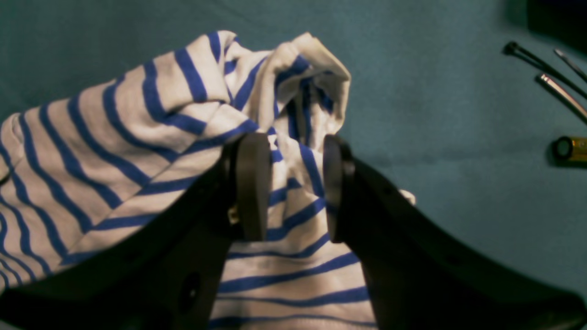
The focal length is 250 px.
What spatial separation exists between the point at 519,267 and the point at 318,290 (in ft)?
0.42

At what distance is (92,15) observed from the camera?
152mm

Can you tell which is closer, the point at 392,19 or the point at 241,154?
the point at 241,154

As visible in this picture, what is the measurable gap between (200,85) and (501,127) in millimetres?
169

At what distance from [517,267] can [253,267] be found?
0.16 meters

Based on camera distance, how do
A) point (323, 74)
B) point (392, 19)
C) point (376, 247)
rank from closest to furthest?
point (376, 247) < point (323, 74) < point (392, 19)

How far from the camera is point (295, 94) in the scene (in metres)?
0.13

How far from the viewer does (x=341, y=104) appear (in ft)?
0.41

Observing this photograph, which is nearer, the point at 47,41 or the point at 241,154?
the point at 241,154

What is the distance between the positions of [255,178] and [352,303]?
9.0 centimetres

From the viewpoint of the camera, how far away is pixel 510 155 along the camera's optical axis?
0.489ft

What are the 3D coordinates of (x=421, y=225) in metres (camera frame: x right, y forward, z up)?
(0.032, 0.063, -0.015)

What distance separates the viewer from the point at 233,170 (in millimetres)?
87

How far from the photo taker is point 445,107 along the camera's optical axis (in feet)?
0.48

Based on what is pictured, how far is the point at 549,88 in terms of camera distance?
0.15 m

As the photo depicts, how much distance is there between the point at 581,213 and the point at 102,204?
282 millimetres

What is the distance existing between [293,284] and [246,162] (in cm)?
8.0

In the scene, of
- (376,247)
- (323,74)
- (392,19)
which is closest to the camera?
(376,247)

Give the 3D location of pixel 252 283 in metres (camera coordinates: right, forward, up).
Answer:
(-0.022, 0.132, -0.062)

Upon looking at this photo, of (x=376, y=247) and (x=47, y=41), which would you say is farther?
(x=47, y=41)

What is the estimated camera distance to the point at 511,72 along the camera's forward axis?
14.7 cm

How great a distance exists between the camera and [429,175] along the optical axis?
0.490 feet

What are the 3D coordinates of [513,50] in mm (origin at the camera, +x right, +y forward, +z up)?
(129, 145, 67)
